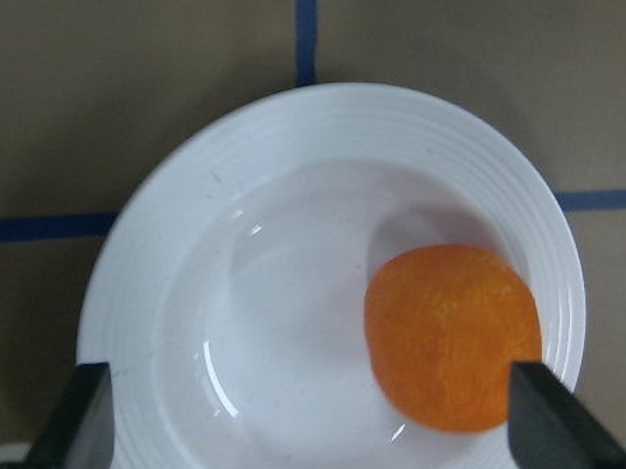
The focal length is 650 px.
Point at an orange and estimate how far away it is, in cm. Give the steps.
Location: (451, 314)
Edge pixels: (453, 245), (453, 431)
Apparent span = 431 − 245 = 186 px
Real span ≈ 7.3 cm
Distance = focal length × real span ÷ apparent span = 650 × 7.3 ÷ 186 = 25.5 cm
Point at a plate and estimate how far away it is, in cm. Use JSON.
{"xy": [240, 258], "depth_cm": 28.3}
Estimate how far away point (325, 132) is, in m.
0.26
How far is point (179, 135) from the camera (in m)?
0.28
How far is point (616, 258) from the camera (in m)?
0.33
